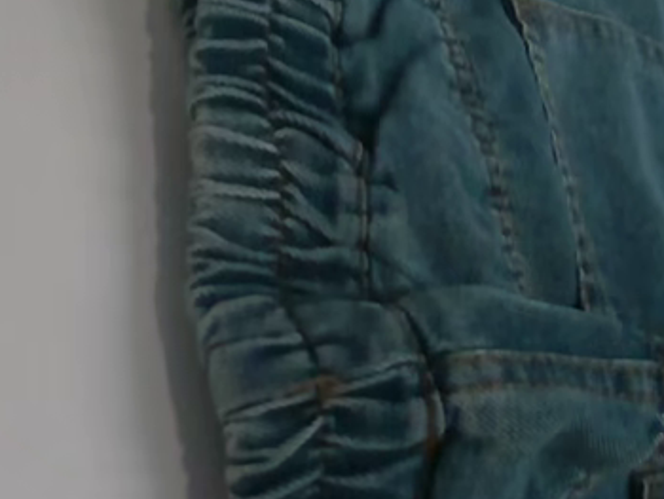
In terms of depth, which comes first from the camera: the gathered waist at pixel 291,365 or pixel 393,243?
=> gathered waist at pixel 291,365
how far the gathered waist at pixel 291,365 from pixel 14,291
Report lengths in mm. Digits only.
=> 55
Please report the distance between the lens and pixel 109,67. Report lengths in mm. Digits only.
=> 265
